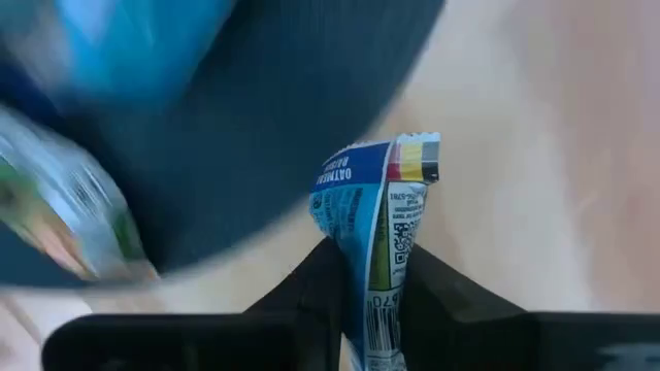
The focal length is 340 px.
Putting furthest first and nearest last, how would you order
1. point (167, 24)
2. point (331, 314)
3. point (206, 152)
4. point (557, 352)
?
point (206, 152)
point (167, 24)
point (331, 314)
point (557, 352)

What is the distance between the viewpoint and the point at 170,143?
13.8cm

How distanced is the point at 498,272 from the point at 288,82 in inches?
4.71

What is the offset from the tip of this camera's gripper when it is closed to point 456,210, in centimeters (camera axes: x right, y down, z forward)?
(4.1, -0.9, 3.0)

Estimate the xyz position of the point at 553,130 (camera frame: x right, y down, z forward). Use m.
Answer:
(0.084, -0.022, 0.126)

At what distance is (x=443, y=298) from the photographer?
0.209 ft

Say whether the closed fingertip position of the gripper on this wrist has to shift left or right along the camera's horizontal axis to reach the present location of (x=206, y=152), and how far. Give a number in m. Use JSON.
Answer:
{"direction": "left", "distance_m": 0.062}

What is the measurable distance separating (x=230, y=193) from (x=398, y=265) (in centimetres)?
8.7

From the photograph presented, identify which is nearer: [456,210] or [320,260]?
[320,260]

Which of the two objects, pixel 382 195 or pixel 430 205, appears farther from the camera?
pixel 430 205

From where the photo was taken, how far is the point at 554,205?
0.14m

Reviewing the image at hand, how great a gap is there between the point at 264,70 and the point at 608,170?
138 mm

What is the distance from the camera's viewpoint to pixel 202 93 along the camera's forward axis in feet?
0.43

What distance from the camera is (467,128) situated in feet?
0.42

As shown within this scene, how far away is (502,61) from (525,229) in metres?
0.07

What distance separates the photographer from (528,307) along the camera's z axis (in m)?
0.15

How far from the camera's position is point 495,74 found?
0.12 m

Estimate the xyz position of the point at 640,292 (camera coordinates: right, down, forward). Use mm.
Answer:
(133, 45, 143)

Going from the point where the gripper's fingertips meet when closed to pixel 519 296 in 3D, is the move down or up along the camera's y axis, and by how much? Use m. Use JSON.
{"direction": "down", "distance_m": 0.030}

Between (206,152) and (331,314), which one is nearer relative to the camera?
(331,314)

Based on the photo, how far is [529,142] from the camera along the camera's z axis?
0.420 ft

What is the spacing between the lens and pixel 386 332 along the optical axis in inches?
3.19

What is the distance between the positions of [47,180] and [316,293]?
0.12 m

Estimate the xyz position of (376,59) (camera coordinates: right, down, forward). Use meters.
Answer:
(0.016, -0.047, 0.121)

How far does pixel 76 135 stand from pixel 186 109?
5.1 cm

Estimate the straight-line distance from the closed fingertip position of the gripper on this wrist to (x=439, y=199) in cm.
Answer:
4.6

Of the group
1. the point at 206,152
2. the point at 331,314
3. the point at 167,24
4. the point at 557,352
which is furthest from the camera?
the point at 206,152
